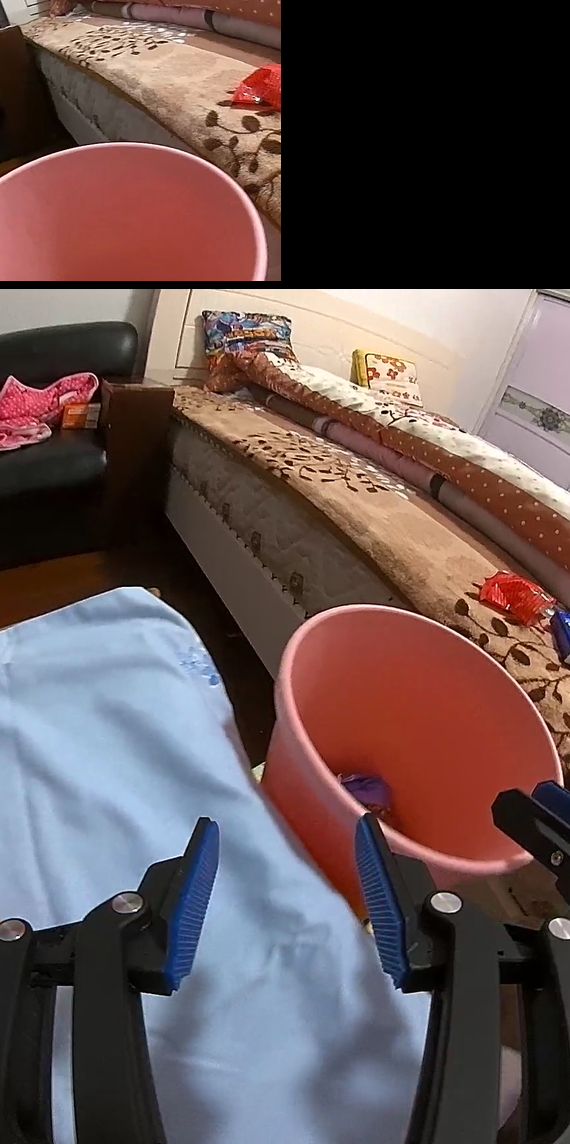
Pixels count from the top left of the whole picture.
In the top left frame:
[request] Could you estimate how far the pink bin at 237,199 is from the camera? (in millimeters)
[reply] 218 mm
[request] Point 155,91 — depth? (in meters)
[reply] 0.476 m
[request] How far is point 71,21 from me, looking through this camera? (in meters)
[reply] 1.172 m
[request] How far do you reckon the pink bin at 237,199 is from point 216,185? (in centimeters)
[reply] 2.7 cm
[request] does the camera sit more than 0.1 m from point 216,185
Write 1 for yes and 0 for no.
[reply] 1
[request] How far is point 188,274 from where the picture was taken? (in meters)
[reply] 0.289 m
